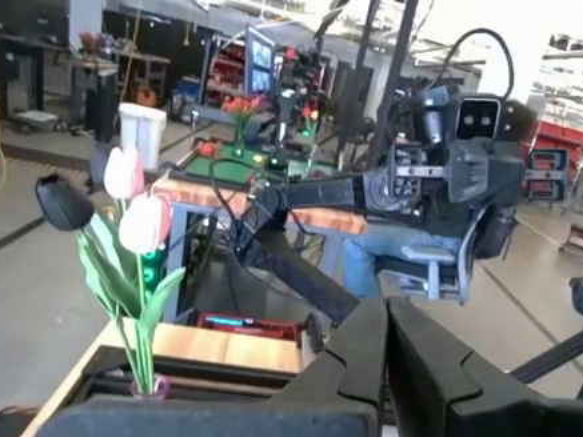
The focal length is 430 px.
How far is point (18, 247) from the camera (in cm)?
252.4
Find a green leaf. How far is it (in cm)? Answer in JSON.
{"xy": [120, 291], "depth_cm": 34.9}
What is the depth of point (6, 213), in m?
2.873
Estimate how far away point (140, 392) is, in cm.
43.4
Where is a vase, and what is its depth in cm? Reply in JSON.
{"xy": [162, 381], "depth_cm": 45.2}
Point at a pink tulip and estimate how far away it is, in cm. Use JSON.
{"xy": [147, 219], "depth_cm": 30.5}
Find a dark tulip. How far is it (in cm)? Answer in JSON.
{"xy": [67, 205], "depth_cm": 32.5}
